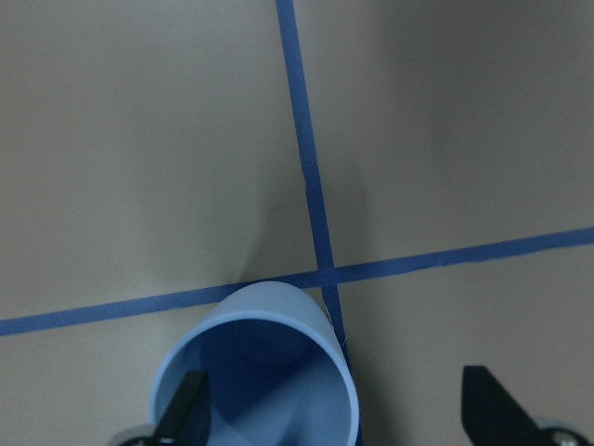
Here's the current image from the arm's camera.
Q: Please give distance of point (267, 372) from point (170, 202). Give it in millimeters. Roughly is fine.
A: 115
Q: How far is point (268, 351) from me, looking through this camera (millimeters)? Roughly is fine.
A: 258
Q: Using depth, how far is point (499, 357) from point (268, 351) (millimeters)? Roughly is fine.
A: 139
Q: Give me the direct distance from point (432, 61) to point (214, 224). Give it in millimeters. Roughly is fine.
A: 158
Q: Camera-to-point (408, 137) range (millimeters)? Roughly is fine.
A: 251
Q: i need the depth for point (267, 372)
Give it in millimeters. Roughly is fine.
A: 251
